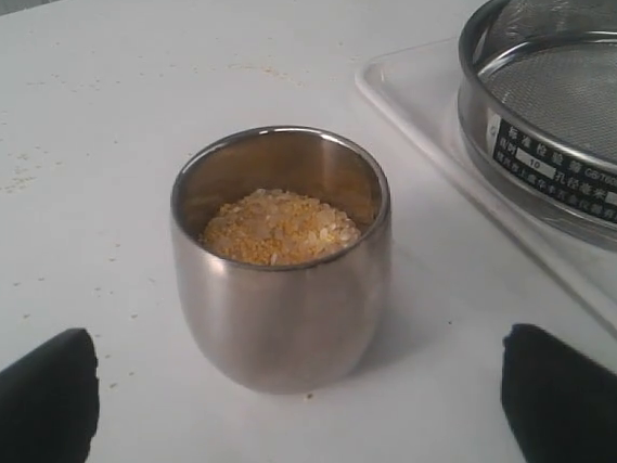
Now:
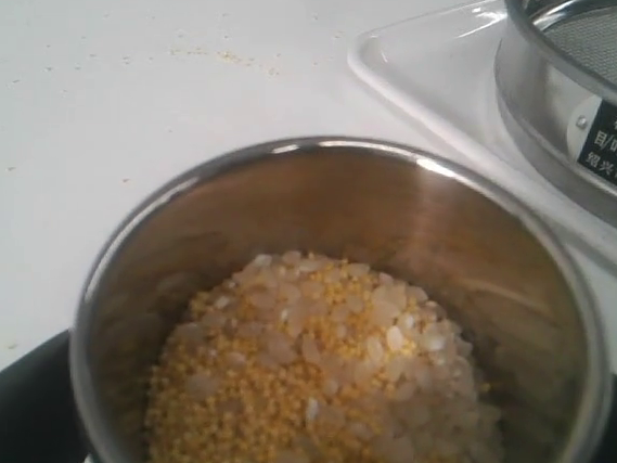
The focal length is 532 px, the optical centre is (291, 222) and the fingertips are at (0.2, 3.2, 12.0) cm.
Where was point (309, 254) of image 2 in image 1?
[286, 191]
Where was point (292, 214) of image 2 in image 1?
[276, 167]
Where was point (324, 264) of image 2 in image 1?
[294, 196]
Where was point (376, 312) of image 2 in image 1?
[317, 221]
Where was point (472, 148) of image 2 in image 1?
[428, 146]
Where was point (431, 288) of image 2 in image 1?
[350, 213]
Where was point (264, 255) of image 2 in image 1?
[261, 189]
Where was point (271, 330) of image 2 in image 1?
[260, 223]
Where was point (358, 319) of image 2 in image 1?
[306, 223]
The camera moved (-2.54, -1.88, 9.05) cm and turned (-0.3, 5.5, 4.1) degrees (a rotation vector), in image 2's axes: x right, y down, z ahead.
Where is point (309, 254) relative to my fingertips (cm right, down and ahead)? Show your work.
Match in image 1: (286, 191)
Lens distortion: small
With the camera's turn undone = (286, 191) rotated by (0.3, -5.5, -4.1) degrees = (232, 190)
Disparity in x = 232 - 309 = -77 px
Pixels from centre = 232 - 291 = -59 px
Depth = (focal length × move right - pixels from centre × move ahead) / disparity = (532 × (-2.54) - (-59) × 9.05) / (-77) = (-1351.28 - (-533.95)) / (-77) = -817.33 / (-77) = 10.6 cm
Right of the camera = (x - centre x) × depth / focal length = (309 - 291) × 10.6 / 532 = 0.4 cm
Down from the camera = (y - centre y) × depth / focal length = (254 - 222) × 10.6 / 532 = 0.6 cm
From the fingertips = (right, down, depth) - fingertips = (0.4, 0.6, 10.6) - (0.2, 3.2, 12.0) = (0.2, -2.6, -1.4) cm
Between the fingers? no
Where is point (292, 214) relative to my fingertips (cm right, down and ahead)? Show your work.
Match in image 1: (276, 167)
Lens distortion: small
With the camera's turn undone = (276, 167) rotated by (0.3, -5.5, -4.1) degrees = (221, 167)
Disparity in x = 221 - 292 = -71 px
Pixels from centre = 221 - 291 = -70 px
Depth = (focal length × move right - pixels from centre × move ahead) / disparity = (532 × (-2.54) - (-70) × 9.05) / (-71) = (-1351.28 - (-633.5)) / (-71) = -717.78 / (-71) = 10.1 cm
Right of the camera = (x - centre x) × depth / focal length = (292 - 291) × 10.1 / 532 = 0.0 cm
Down from the camera = (y - centre y) × depth / focal length = (214 - 222) × 10.1 / 532 = -0.2 cm
From the fingertips = (right, down, depth) - fingertips = (0.0, -0.2, 10.1) - (0.2, 3.2, 12.0) = (-0.2, -3.4, -1.9) cm
Between the fingers? no
